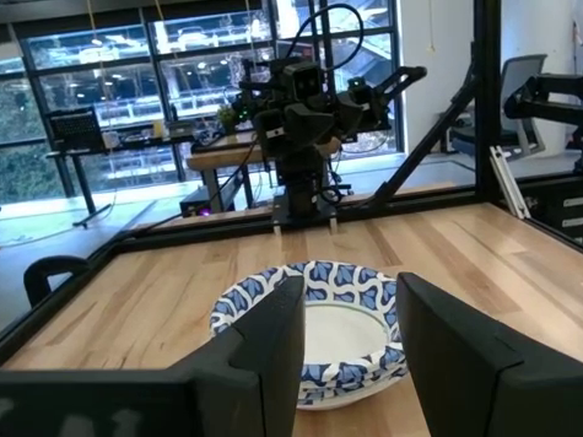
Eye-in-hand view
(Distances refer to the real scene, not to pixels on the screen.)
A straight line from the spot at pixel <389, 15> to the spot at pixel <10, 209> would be 4.83 meters long.
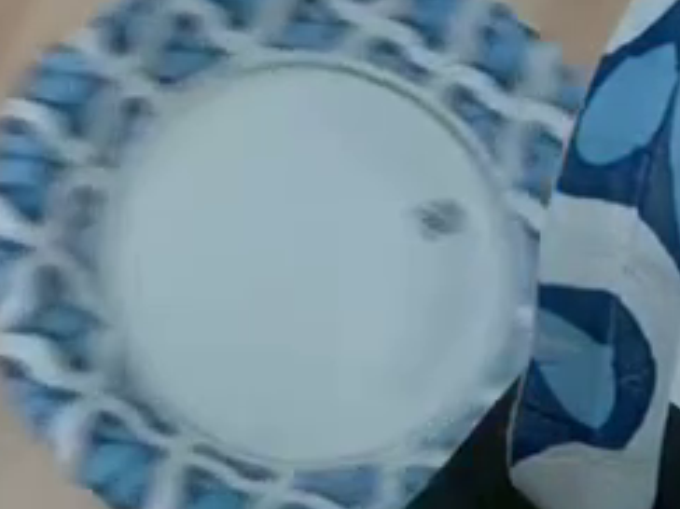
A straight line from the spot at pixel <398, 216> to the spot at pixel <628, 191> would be 0.22 meters long.
